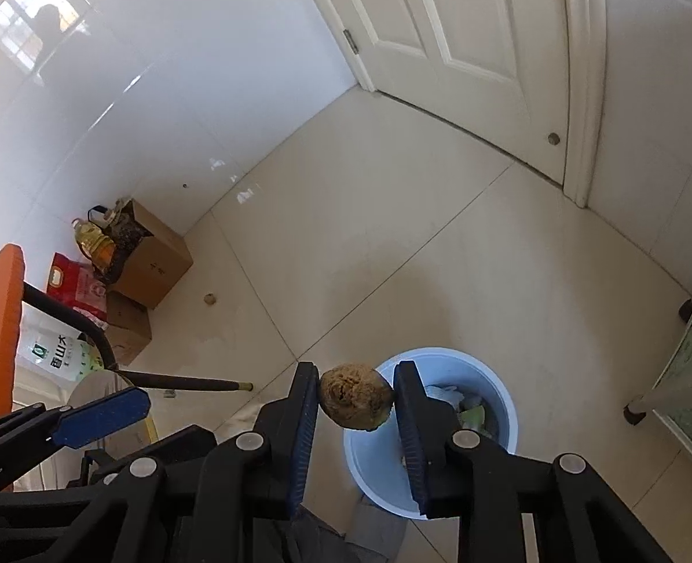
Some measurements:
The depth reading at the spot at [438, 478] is 6.8cm.
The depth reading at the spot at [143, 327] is 112.9cm.
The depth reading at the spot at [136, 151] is 97.0cm.
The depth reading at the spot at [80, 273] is 103.0cm.
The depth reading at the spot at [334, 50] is 111.9cm.
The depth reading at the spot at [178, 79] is 89.9cm.
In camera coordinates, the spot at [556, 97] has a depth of 54.8cm.
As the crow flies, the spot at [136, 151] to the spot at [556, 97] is 118.2cm.
